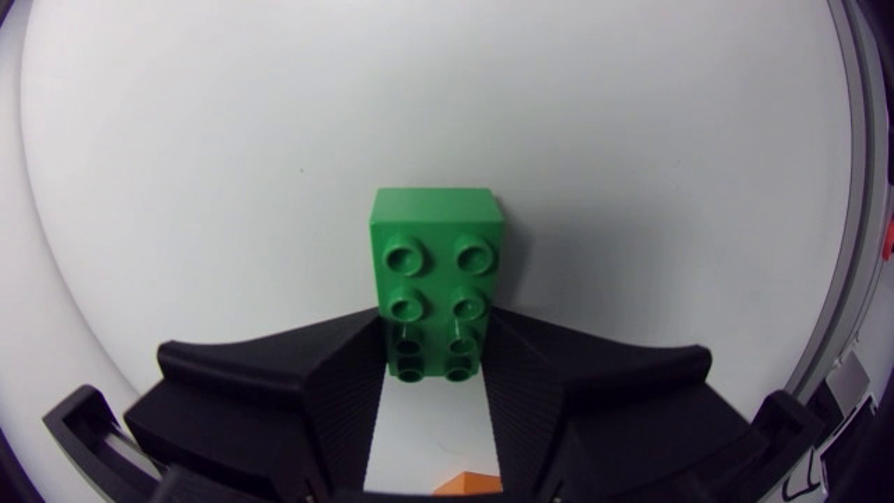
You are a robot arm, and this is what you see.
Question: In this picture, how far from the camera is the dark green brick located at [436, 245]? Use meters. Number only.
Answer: 0.077

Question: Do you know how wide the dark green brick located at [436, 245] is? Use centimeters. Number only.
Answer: 3.2

